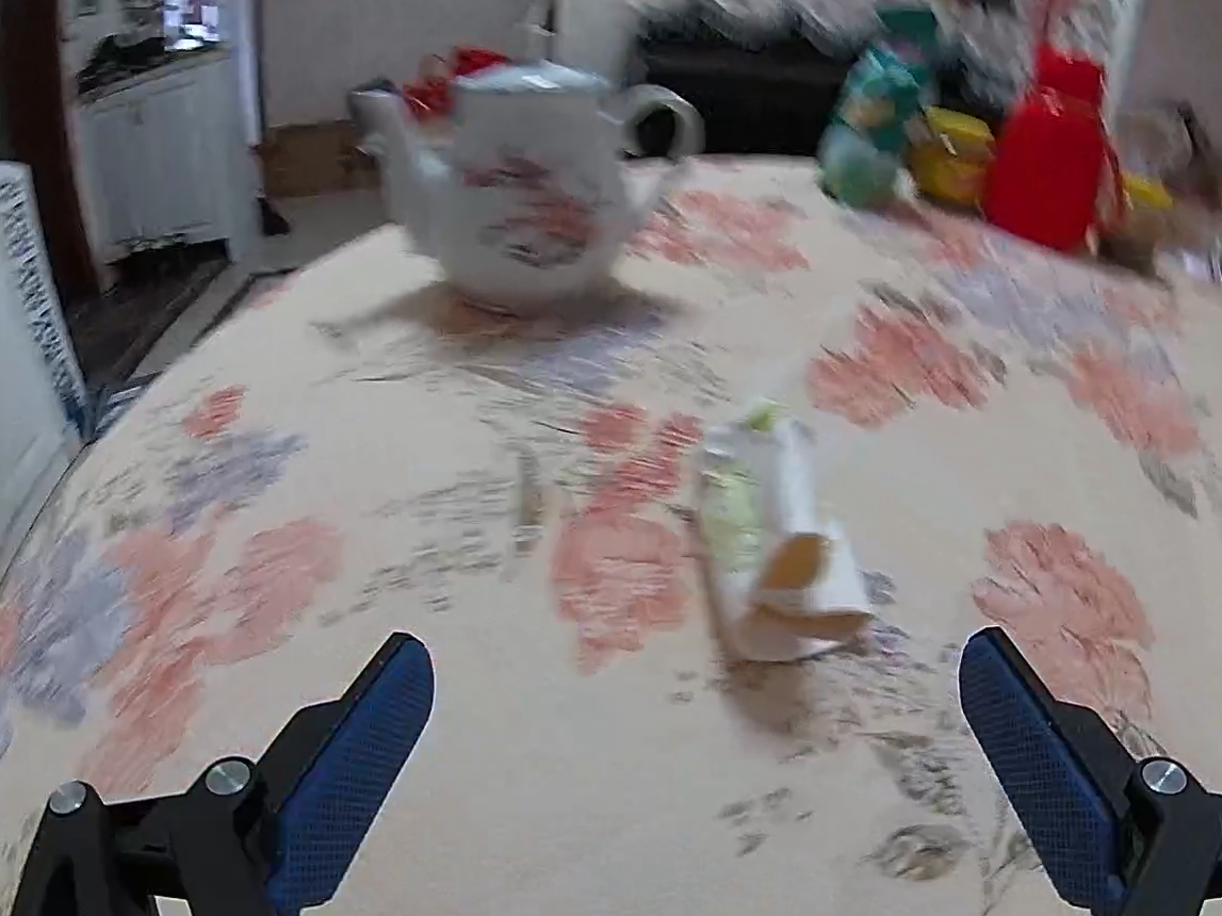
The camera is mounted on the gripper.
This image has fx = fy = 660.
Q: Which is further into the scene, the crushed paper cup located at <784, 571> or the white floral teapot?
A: It would be the white floral teapot.
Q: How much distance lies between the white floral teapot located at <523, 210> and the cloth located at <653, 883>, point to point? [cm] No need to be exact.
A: approx 32 centimetres
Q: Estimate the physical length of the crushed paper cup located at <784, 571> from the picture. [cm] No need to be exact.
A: Approximately 9 centimetres.
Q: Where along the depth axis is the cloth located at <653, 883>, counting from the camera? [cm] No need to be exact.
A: The cloth located at <653, 883> sits about 15 centimetres away.
